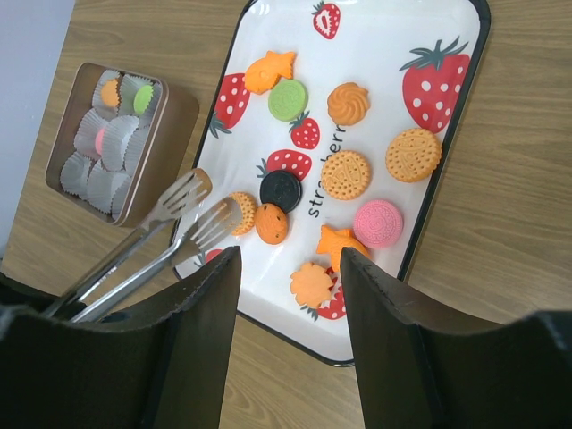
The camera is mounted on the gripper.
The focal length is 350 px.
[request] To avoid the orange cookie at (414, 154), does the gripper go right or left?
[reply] left
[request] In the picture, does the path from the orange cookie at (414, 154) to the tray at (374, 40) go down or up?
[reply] up
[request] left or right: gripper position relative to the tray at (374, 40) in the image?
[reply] left
